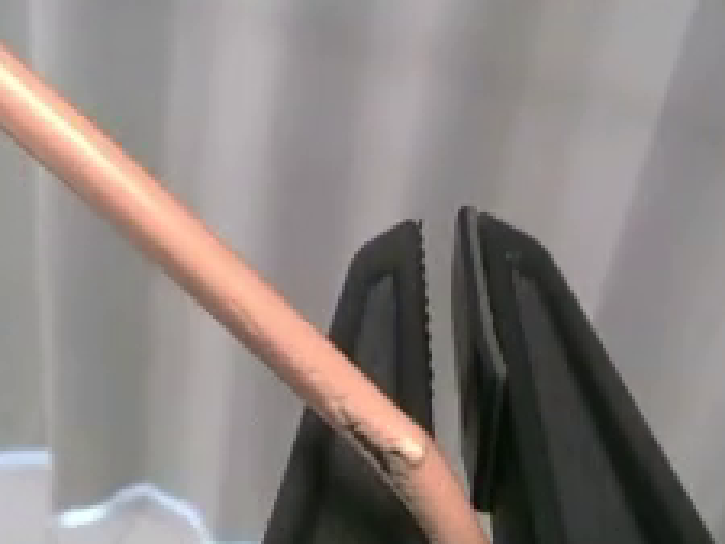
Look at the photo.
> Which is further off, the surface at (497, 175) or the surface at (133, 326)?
surface at (133, 326)
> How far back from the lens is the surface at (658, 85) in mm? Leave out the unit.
990
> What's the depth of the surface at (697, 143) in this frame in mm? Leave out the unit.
1007
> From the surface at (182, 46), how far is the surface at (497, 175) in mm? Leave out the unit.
364
